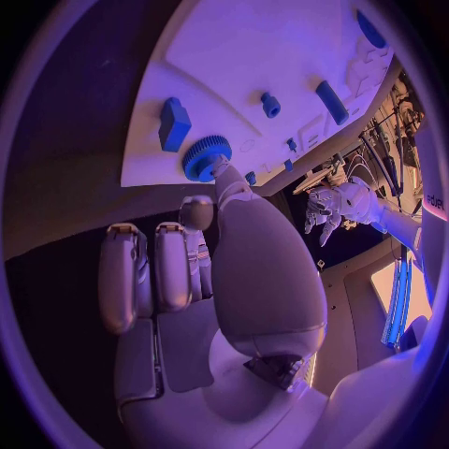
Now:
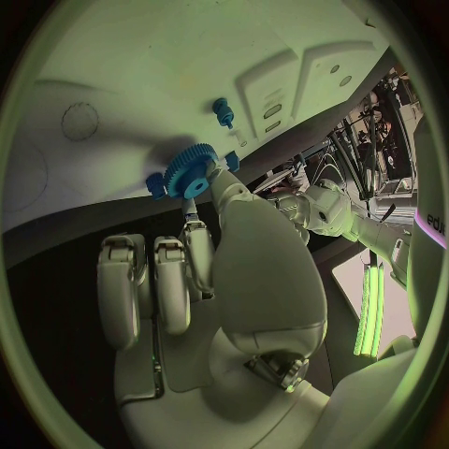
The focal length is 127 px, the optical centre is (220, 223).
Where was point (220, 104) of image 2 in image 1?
[290, 139]
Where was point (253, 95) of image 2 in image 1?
[304, 134]
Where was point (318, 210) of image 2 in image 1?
[346, 199]
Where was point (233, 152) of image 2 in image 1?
[289, 159]
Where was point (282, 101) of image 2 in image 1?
[318, 132]
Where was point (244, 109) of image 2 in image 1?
[299, 138]
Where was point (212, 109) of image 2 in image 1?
[286, 141]
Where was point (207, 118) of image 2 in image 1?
[283, 144]
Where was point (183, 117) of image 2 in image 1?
[275, 145]
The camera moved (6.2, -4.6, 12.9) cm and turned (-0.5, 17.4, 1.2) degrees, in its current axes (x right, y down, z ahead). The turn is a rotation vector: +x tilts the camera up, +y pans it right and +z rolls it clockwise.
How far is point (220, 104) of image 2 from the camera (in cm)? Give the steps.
Same point in image 1: (290, 139)
Lens distortion: too large to triangulate
Depth by eye: about 8.8 cm
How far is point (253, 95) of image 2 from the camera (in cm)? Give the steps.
Same point in image 1: (304, 134)
Lens distortion: too large to triangulate
Depth by eye: about 8.7 cm
